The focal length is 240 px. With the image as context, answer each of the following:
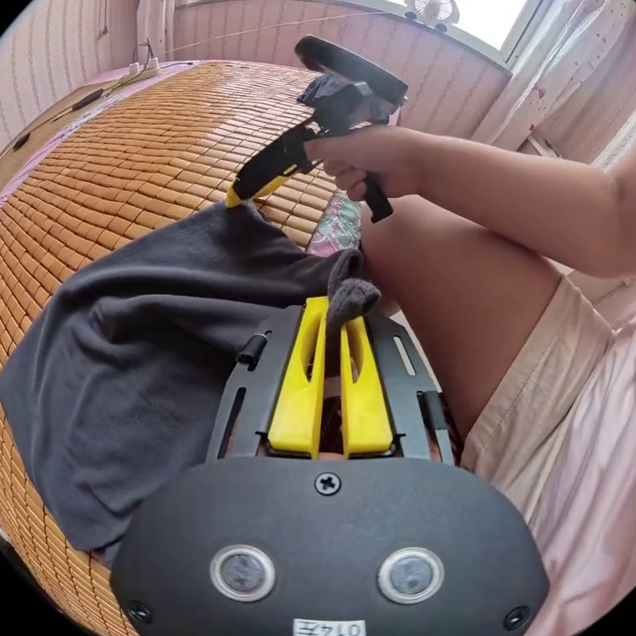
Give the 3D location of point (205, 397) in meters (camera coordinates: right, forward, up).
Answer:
(-0.101, 0.196, -0.072)

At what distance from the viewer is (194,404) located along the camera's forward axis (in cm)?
19.0

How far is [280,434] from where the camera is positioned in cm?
6.5

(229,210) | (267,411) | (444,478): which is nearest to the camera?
(444,478)

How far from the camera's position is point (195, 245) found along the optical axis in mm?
247

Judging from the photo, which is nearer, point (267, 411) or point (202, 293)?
point (267, 411)

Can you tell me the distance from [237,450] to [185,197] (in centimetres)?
34.1

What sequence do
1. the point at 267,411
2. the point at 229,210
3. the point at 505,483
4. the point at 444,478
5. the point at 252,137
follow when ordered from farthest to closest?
the point at 252,137 → the point at 229,210 → the point at 505,483 → the point at 267,411 → the point at 444,478

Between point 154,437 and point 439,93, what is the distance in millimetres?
1787

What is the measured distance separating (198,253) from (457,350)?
0.301 meters

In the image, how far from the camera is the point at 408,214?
0.849 feet

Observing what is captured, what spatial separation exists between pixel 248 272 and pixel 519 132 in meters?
1.551

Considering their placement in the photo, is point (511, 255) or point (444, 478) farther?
point (511, 255)

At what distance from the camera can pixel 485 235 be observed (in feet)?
0.656

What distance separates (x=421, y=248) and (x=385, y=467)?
0.816ft

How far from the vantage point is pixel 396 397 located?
0.073m

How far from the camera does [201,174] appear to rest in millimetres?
301

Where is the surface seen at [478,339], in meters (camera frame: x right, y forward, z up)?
(0.156, 0.200, -0.024)

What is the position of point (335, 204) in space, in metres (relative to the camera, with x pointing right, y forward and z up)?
(0.025, 0.329, 0.170)

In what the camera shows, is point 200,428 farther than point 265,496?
Yes

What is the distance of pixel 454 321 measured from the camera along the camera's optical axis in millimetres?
220

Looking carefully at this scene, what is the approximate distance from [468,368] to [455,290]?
8.2cm

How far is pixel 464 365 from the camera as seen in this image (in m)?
0.213
